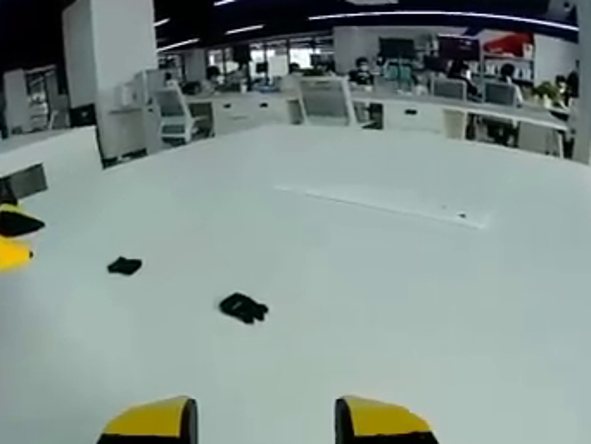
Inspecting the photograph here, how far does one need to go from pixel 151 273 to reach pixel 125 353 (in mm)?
102

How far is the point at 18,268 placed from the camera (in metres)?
0.309

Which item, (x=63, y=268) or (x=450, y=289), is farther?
(x=63, y=268)

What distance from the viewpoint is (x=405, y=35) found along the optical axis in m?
4.794

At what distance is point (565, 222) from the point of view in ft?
1.207

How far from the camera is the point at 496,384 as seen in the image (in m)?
0.168

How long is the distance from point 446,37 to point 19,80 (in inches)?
242.73

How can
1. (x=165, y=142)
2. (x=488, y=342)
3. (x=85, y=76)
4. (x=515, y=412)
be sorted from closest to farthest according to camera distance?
(x=515, y=412), (x=488, y=342), (x=165, y=142), (x=85, y=76)

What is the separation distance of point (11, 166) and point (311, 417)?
215.0 cm

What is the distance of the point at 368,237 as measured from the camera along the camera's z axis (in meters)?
0.345

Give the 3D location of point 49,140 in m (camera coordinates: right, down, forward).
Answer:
(-1.401, -0.495, 1.718)

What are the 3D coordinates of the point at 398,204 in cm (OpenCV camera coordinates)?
(12.4, -2.2, 42.8)

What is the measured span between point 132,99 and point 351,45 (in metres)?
3.219

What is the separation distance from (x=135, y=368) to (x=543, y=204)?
0.510 m

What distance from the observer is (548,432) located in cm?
13.0

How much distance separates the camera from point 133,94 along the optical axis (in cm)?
408.7

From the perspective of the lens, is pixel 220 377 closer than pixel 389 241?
Yes

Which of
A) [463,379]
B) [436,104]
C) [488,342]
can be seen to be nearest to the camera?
[463,379]

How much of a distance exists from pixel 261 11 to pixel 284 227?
575.5 centimetres

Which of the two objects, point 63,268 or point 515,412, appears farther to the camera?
point 63,268

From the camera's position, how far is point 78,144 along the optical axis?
186.9 centimetres

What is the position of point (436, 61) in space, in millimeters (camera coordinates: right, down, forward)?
(1830, -2082, 4139)

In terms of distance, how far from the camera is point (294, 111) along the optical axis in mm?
2765
